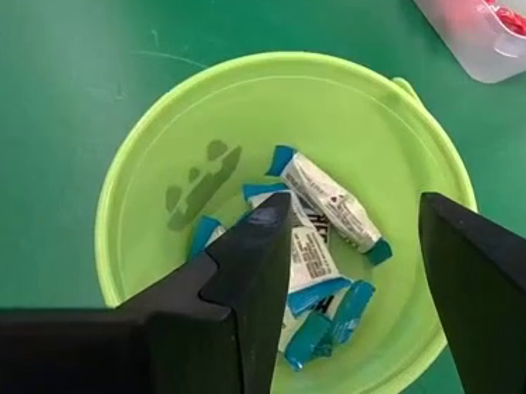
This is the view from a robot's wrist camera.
Please say if the lime-green bucket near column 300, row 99 is on the left or right of the tool.
left
The lime-green bucket — depth? Roughly is fine.
9 inches
